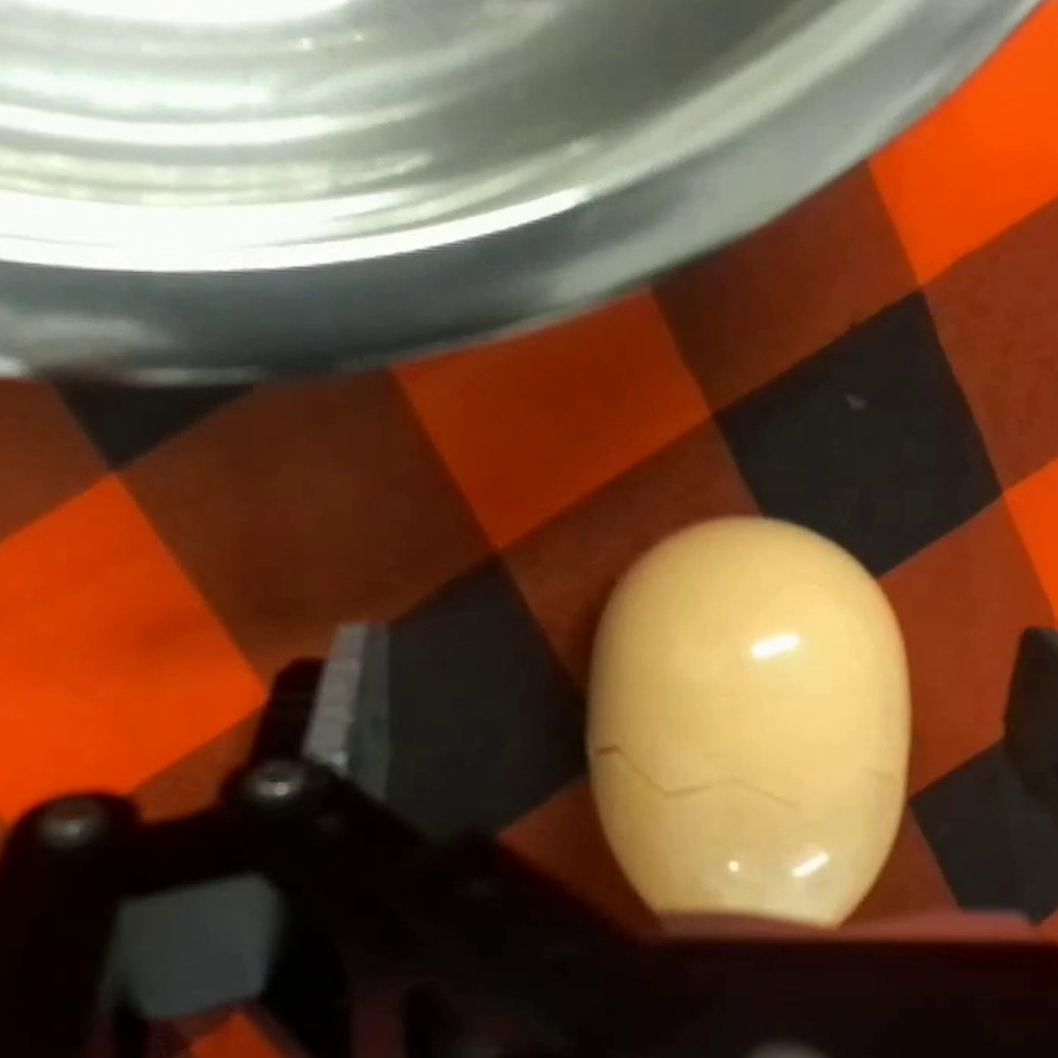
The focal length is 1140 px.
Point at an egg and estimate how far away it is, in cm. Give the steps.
Position in the image: (751, 721)
Edges: (586, 727), (911, 727)
Apparent size = 911 − 586 = 325 px
Real size ≈ 4.3 cm
Distance = focal length × real size ÷ apparent size = 1140 × 4.3 ÷ 325 = 15.1 cm
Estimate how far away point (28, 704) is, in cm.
15.9
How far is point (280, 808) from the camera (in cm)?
11.1
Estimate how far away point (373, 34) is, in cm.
13.8
